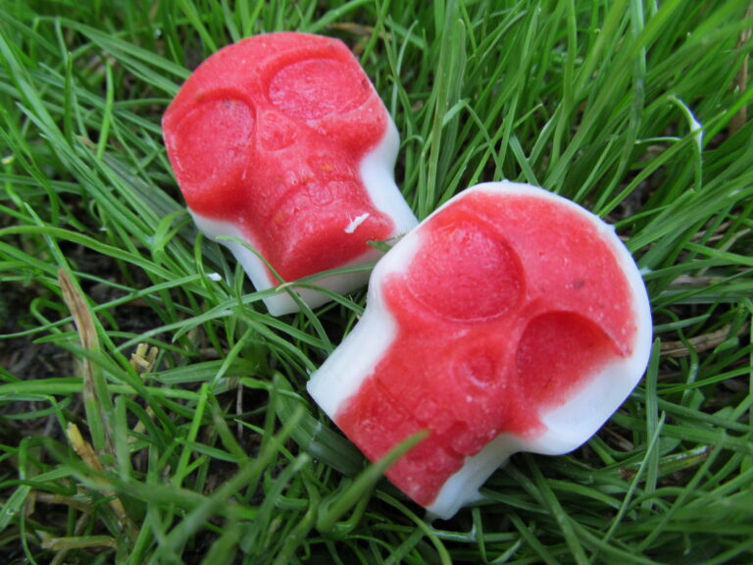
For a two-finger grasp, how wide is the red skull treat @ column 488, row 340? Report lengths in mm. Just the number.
27
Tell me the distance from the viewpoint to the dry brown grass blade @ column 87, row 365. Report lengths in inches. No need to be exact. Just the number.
4
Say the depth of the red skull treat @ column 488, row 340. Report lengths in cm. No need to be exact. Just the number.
9
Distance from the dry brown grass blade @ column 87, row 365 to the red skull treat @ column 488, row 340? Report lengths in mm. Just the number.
39
